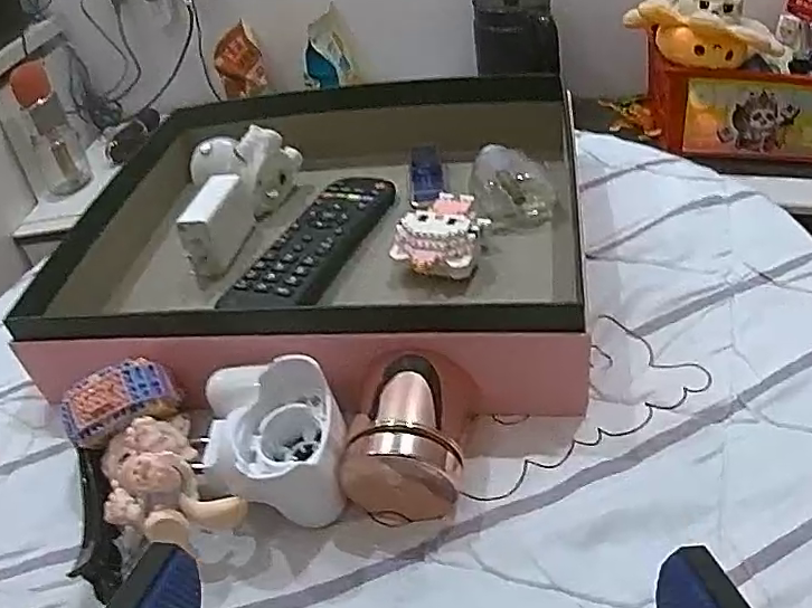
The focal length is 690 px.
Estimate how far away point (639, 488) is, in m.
0.26
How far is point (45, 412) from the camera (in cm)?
33.4
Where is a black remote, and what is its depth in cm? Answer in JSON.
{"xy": [310, 252], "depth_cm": 36.6}
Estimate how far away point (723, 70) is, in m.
0.90
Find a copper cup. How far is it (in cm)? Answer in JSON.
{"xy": [403, 454], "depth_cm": 24.3}
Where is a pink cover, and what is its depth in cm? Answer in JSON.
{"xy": [527, 372], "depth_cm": 27.7}
